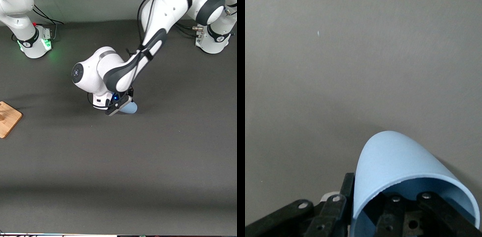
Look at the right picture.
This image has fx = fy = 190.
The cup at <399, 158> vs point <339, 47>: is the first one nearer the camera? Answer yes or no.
Yes.
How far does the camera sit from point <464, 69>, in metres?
0.223 metres.
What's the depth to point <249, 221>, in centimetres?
47.0 centimetres.
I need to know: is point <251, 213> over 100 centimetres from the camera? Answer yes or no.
No.
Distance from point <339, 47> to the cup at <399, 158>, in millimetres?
249 millimetres.
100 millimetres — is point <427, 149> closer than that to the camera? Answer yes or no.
No.
